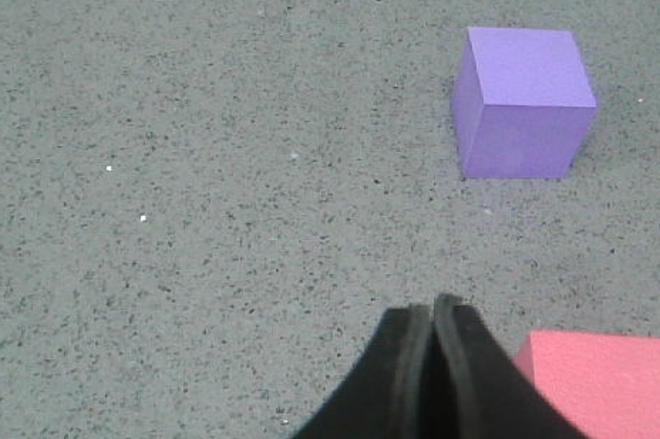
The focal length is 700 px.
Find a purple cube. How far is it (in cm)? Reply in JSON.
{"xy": [522, 98], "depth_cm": 35.6}
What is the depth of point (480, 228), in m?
0.376
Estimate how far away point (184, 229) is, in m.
0.351
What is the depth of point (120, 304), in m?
0.322
